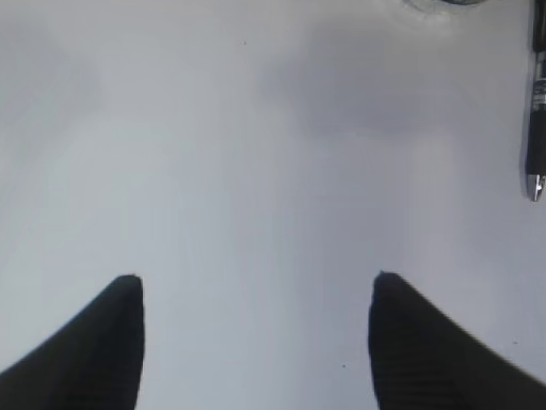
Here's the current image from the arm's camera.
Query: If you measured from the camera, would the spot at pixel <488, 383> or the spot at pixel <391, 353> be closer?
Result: The spot at pixel <488, 383>
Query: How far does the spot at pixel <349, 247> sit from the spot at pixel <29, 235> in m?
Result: 0.183 m
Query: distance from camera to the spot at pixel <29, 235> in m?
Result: 0.288 m
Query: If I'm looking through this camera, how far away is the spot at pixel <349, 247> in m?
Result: 0.316 m
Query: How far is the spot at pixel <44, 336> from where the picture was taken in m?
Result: 0.294 m
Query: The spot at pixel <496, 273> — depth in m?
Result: 0.332 m
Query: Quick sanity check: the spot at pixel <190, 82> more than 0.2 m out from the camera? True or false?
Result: True
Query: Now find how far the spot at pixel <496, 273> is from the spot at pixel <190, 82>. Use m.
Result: 0.217 m
